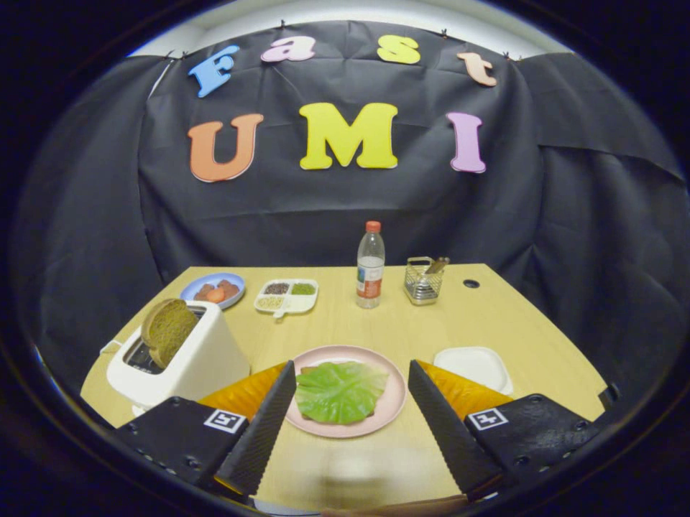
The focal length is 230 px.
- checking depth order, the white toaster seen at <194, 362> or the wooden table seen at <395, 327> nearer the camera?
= white toaster
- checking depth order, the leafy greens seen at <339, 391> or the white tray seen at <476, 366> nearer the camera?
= leafy greens
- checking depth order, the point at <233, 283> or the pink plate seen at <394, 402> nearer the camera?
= pink plate seen at <394, 402>
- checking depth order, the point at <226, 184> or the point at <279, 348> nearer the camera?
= point at <279, 348>
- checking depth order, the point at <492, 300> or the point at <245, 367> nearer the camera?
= point at <245, 367>
